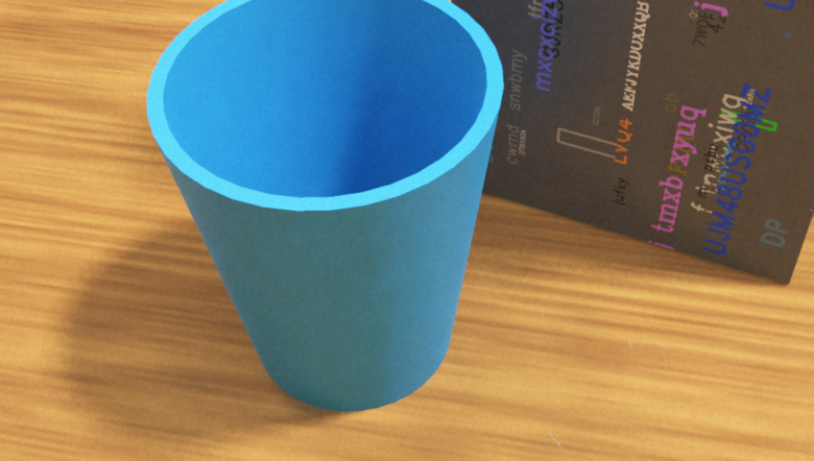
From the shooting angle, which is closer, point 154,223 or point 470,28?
point 470,28

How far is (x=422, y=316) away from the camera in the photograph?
0.226 m

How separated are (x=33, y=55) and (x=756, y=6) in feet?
0.715

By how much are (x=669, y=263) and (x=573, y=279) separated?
2.5 cm

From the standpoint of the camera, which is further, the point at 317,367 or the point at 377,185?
the point at 377,185

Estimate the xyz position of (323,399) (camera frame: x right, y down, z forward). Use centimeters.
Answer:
(-1.8, 3.7, 24.5)

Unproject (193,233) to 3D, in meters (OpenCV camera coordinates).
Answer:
(-0.055, 0.001, 0.287)

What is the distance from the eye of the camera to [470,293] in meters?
0.270

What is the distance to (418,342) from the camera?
0.234 metres

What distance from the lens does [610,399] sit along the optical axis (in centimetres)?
24.9

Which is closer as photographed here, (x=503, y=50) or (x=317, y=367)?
(x=317, y=367)

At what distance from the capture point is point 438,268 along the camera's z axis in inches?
8.47

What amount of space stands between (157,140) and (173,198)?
0.326 ft

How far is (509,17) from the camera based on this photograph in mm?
247

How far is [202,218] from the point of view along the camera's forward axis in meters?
0.204

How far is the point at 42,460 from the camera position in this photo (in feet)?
0.799

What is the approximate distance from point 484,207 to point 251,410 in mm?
82
